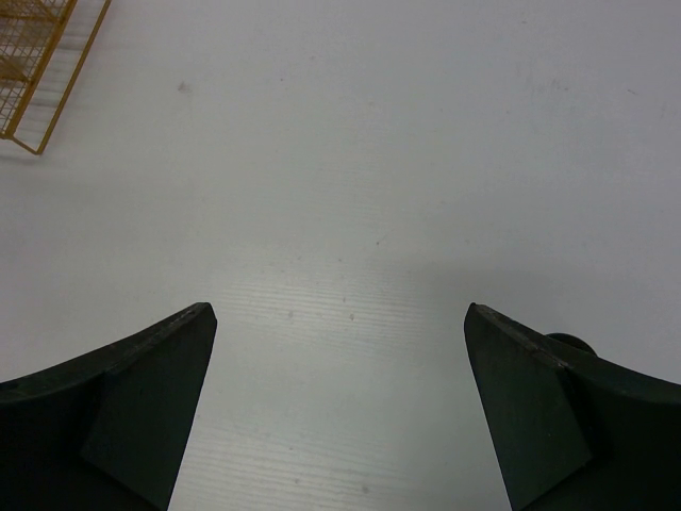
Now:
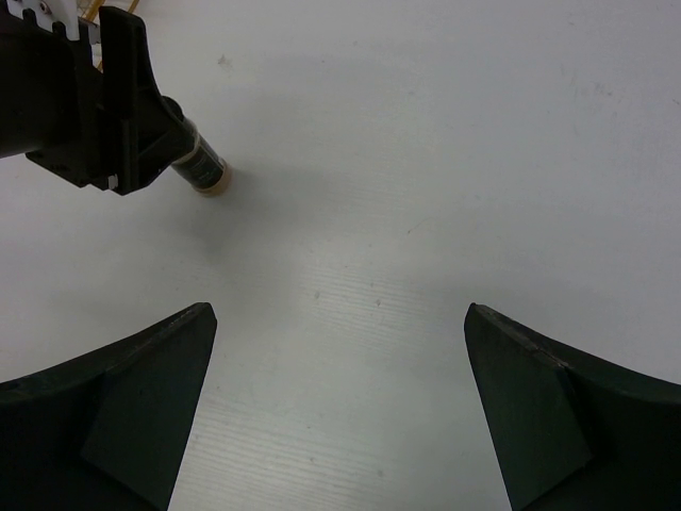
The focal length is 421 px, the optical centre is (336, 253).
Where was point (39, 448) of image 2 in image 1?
on the gripper
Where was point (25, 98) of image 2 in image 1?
moved
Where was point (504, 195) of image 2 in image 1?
[470, 198]
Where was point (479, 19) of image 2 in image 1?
[432, 24]
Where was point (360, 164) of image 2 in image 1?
[324, 179]
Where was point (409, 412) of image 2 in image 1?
[390, 425]
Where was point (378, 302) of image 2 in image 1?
[351, 317]
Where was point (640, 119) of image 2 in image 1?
[597, 112]
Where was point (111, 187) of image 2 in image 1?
moved
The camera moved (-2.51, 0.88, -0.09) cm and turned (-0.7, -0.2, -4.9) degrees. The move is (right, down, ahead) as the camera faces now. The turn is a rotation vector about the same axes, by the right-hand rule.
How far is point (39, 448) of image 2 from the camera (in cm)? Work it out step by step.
Same point in image 1: it moves with the camera, so can't triangulate
Depth ≈ 6.5 cm
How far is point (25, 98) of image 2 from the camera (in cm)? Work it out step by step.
Same point in image 1: it moved, so can't triangulate
Depth ≈ 19.3 cm
